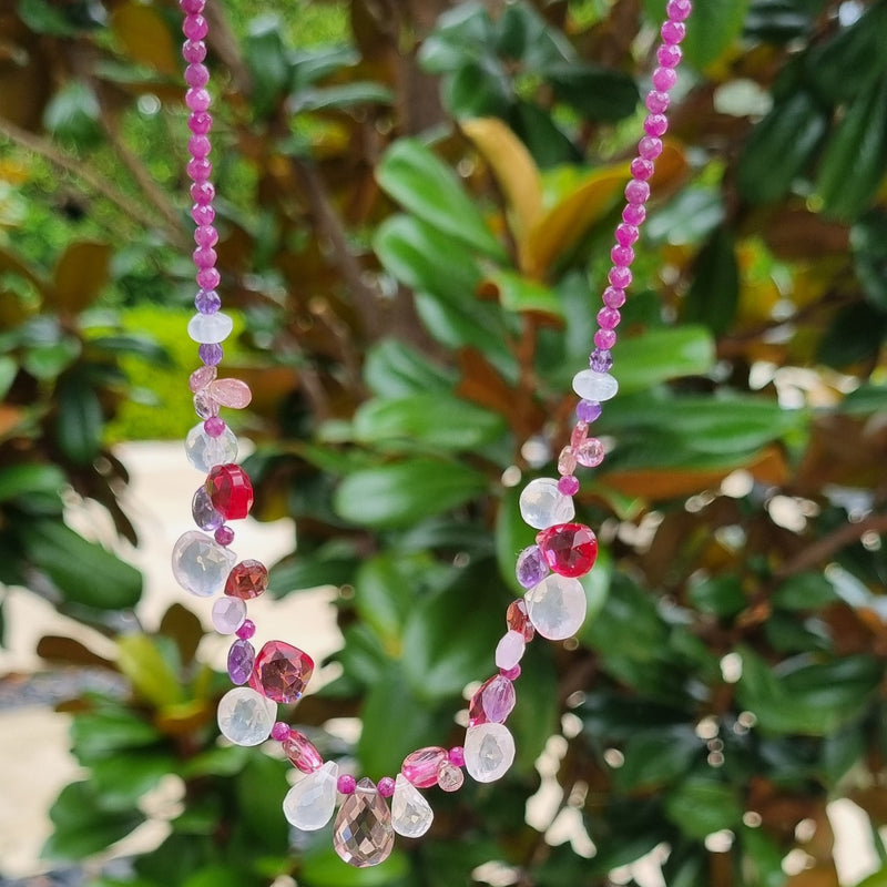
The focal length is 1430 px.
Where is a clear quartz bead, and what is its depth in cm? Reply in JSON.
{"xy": [313, 798], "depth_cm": 25.2}
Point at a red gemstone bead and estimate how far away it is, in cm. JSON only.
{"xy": [281, 672], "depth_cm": 26.0}
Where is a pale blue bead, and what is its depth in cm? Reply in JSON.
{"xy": [201, 563], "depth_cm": 25.8}
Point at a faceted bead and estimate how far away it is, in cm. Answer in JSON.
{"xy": [364, 827], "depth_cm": 25.1}
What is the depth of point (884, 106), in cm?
34.2
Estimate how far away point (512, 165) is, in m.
0.331
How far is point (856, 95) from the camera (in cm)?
34.5
